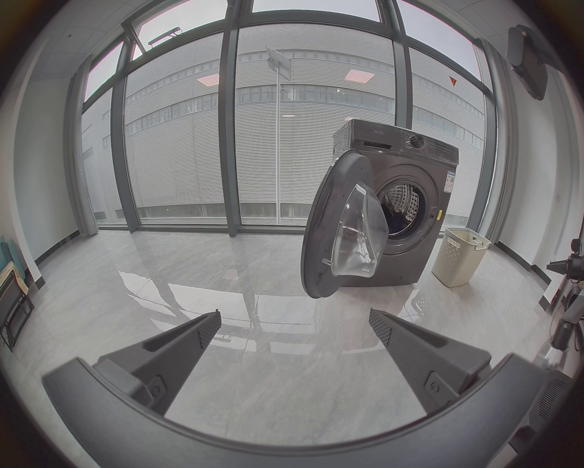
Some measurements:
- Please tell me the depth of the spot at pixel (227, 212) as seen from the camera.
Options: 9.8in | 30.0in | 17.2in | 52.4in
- 52.4in
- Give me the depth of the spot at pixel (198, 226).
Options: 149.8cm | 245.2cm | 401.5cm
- 149.8cm
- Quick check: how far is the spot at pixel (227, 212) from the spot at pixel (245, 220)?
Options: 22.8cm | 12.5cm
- 22.8cm
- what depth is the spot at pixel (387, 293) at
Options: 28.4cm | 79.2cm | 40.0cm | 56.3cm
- 79.2cm
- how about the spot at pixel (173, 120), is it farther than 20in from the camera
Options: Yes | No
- Yes
